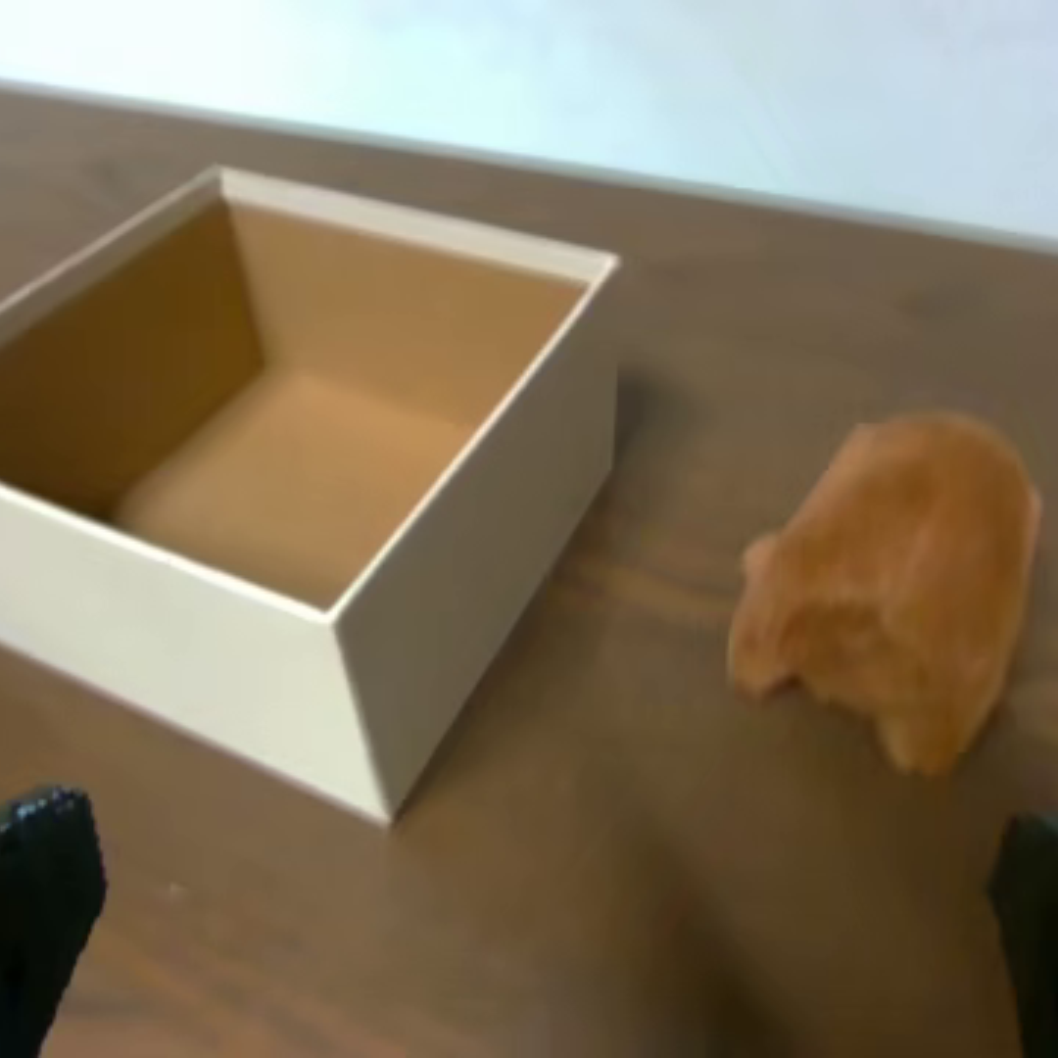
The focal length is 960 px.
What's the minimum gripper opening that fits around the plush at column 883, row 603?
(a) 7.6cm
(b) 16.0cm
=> a
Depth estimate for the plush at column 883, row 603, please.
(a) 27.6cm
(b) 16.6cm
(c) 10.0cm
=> a
